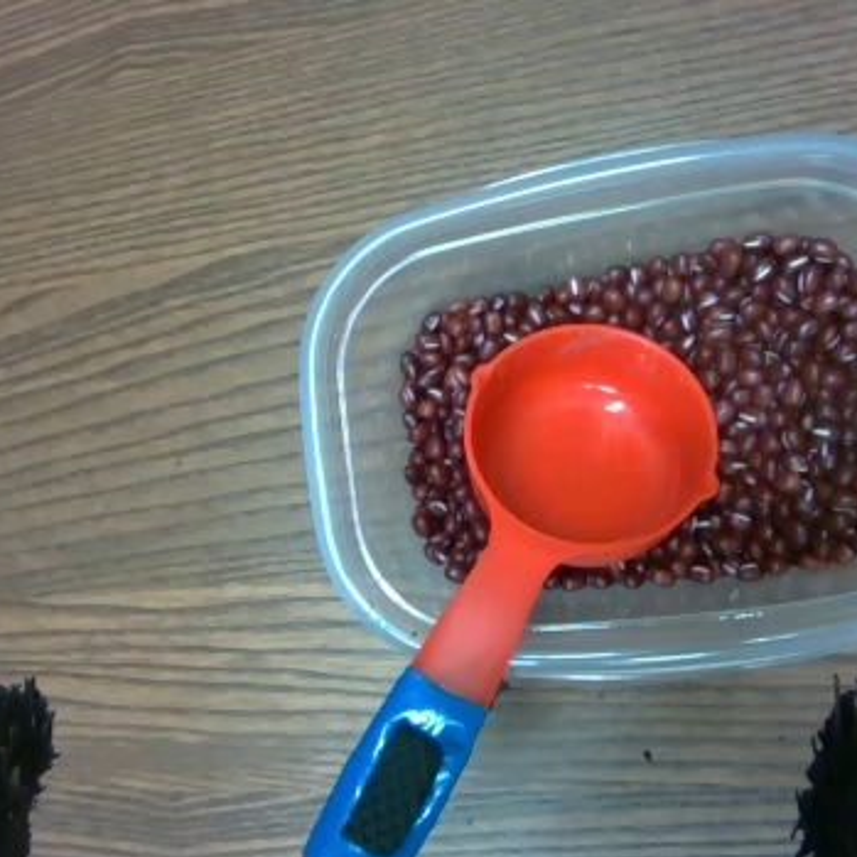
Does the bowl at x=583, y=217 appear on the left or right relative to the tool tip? Right
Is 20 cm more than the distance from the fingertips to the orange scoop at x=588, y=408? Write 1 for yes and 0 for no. 1
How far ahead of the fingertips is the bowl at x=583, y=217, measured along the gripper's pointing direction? Around 13.0 cm
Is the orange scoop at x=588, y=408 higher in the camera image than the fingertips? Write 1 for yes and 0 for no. 1
